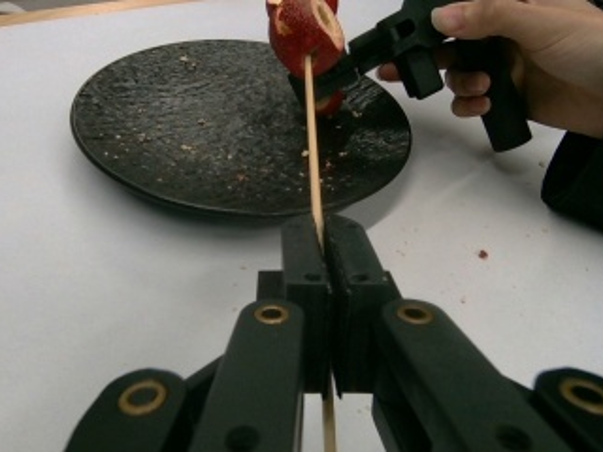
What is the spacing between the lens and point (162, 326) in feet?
0.54

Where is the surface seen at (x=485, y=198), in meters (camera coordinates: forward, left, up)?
(0.261, -0.114, 0.017)

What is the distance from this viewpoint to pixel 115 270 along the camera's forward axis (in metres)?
0.18

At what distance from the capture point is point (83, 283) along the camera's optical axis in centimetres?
17.4

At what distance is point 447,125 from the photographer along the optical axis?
32.3cm

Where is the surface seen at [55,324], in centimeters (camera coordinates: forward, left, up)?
(15.8, 9.9, -4.0)

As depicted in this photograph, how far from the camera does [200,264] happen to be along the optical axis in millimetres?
191

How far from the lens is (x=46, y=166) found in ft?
0.73

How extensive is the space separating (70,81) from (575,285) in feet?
1.15

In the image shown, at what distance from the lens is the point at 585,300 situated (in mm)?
209

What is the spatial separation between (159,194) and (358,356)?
137mm

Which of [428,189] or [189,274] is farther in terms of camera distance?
[428,189]

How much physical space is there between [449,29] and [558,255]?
136 mm

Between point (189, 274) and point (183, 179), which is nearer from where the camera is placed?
point (189, 274)

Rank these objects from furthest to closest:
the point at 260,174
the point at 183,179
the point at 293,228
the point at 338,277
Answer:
the point at 260,174 > the point at 183,179 > the point at 293,228 > the point at 338,277

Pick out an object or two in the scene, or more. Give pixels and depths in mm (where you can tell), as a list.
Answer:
- skewer (311, 142)
- plate (189, 121): 258 mm

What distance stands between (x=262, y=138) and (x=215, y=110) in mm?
44

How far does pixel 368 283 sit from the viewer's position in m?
0.08
